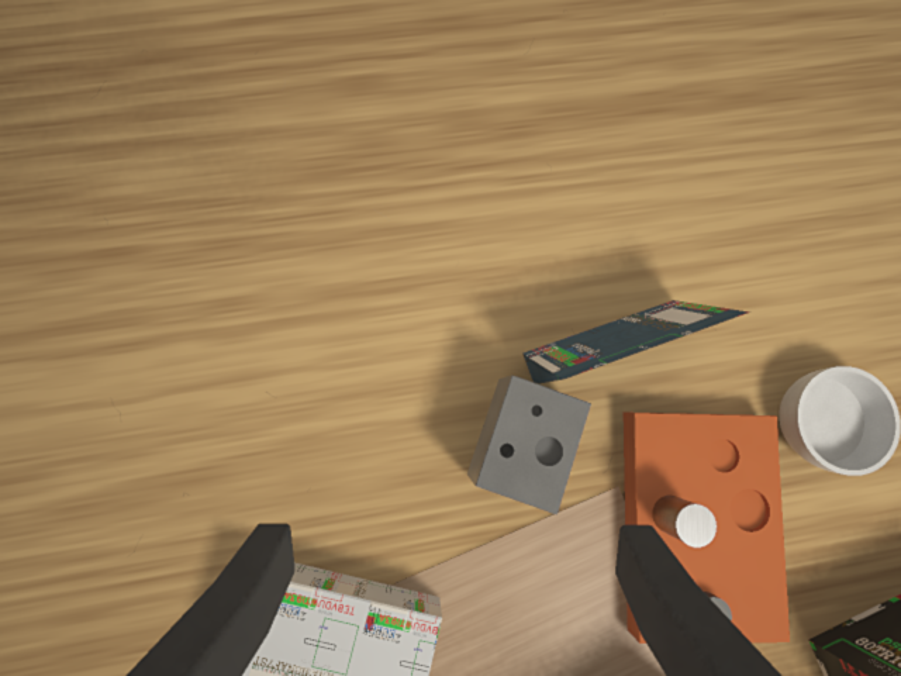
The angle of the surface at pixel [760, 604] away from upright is 90°.
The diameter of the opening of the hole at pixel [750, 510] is 0.024 metres.
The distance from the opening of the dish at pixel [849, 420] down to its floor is 0.019 metres.
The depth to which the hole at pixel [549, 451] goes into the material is 0.007 metres.
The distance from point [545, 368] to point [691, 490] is 0.116 metres.
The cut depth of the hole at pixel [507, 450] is 0.011 metres.
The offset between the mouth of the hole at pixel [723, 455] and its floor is 0.004 metres.
